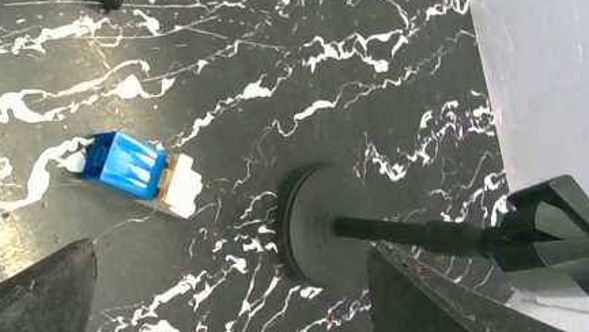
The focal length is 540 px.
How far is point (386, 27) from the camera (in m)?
0.525
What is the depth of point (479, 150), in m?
0.634
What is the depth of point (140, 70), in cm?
36.5
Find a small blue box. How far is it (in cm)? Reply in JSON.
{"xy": [123, 163], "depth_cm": 32.3}
